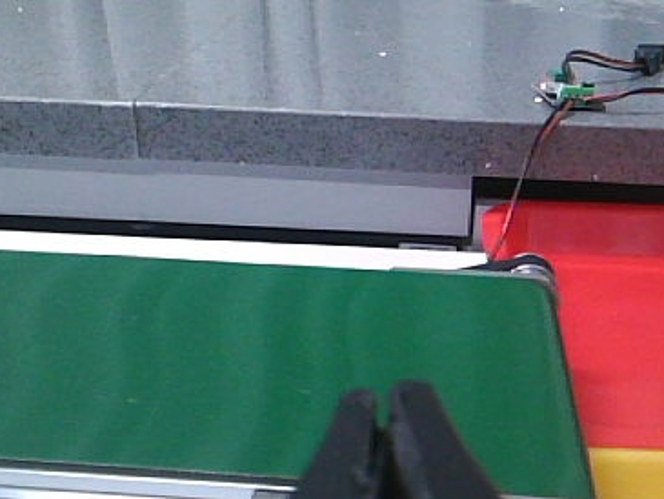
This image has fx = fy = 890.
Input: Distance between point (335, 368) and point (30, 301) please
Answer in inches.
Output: 5.6 inches
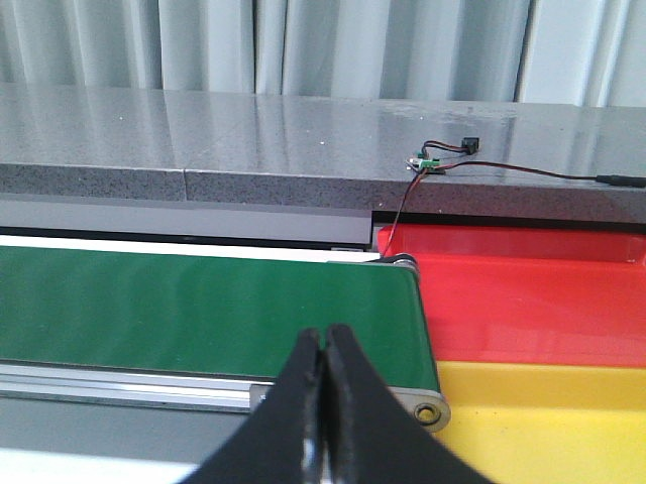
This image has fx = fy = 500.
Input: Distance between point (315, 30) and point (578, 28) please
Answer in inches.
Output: 21.0 inches
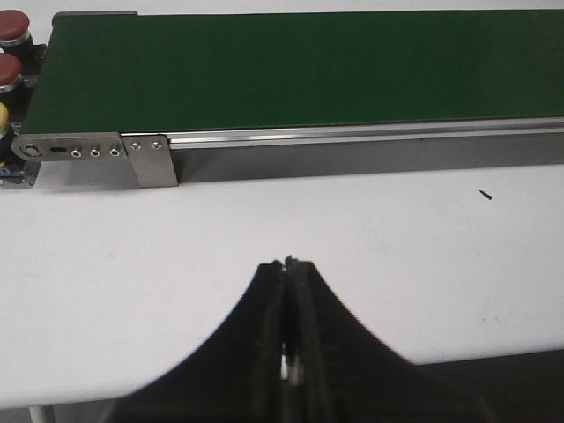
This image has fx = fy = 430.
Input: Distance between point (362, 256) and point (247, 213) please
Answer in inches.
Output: 4.2 inches
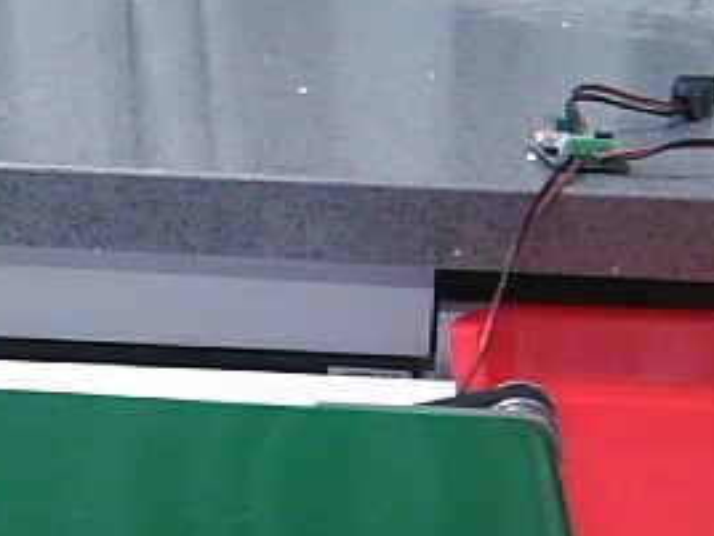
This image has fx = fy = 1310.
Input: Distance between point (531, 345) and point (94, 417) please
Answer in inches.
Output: 9.7 inches
